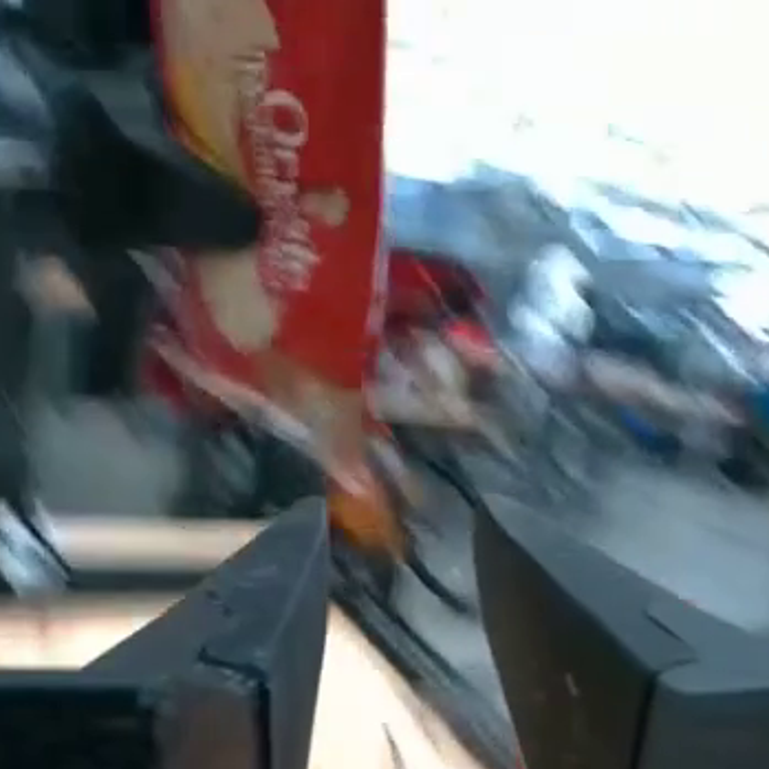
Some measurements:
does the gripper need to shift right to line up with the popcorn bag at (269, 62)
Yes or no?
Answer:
no
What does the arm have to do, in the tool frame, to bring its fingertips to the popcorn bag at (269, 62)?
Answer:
left 27 mm / up 74 mm / forward 121 mm
